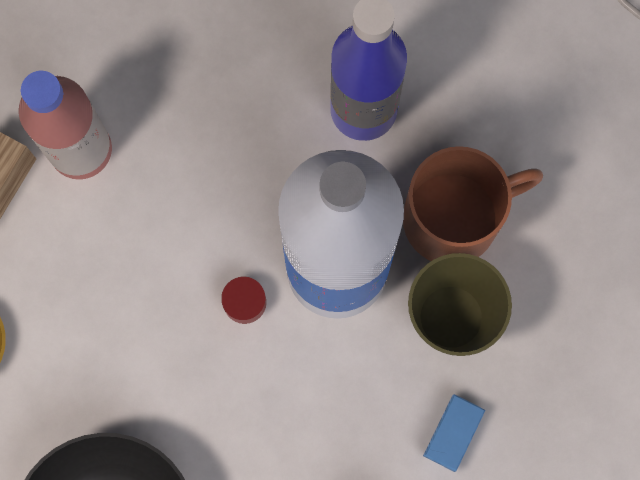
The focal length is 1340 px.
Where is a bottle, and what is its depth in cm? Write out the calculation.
Pixel: (367, 72)
Endpoints: (331, 69), (404, 71)
Apparent size = √((404 - 331)² + (71 - 69)²) = 73 px
True size ≈ 5.7 cm
Depth = focal length × true size / apparent size = 1340 × 5.7 / 73 = 104.6 cm
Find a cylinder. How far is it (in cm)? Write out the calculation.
Pixel: (243, 300)
Endpoints: (243, 277), (243, 323)
Apparent size = 323 - 277 = 46 px
True size ≈ 3.9 cm
Depth = focal length × true size / apparent size = 1340 × 3.9 / 46 = 113.6 cm
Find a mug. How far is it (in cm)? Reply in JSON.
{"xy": [460, 202], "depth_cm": 117.7}
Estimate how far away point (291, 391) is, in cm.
114.9
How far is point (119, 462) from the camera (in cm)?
112.2
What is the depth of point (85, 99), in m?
1.072
